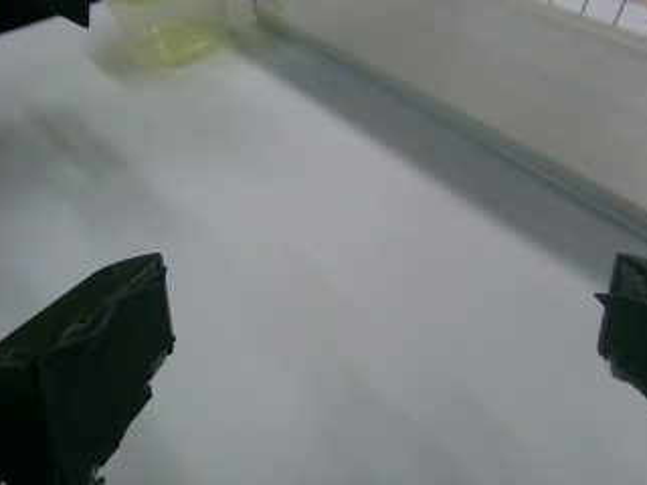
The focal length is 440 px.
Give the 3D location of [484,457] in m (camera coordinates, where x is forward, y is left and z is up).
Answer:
(0.160, -0.060, -0.080)

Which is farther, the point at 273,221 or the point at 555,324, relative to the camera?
the point at 273,221

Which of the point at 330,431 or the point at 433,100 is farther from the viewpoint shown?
the point at 433,100

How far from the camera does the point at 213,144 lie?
0.925 ft

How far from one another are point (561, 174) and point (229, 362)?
0.190 m

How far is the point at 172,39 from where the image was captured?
0.339 metres

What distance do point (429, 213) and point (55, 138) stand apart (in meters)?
0.251

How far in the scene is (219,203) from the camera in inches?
9.89

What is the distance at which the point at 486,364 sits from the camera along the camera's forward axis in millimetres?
180

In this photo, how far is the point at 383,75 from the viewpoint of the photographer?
0.949ft

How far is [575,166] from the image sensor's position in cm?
22.1

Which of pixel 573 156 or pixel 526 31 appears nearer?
pixel 573 156

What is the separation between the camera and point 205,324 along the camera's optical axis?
206 mm

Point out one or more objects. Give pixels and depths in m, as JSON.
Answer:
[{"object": "bowl", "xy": [166, 31], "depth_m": 0.333}]

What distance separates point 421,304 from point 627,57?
225 mm

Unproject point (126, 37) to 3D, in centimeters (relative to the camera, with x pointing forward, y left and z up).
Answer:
(37.5, 16.5, 17.2)

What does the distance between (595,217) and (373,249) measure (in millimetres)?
115

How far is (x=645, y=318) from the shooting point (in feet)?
0.237
